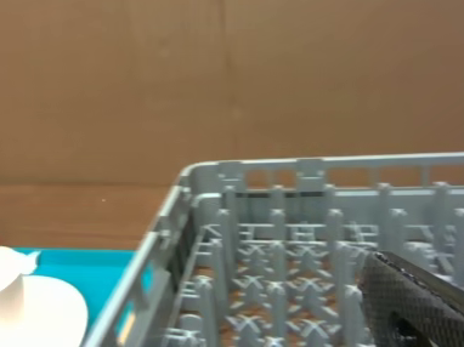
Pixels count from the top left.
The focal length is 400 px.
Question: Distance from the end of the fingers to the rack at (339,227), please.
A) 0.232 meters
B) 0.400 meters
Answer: B)

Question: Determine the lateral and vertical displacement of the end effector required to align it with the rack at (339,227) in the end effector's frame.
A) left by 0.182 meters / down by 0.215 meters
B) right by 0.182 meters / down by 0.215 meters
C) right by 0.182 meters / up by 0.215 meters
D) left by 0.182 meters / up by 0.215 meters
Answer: B)

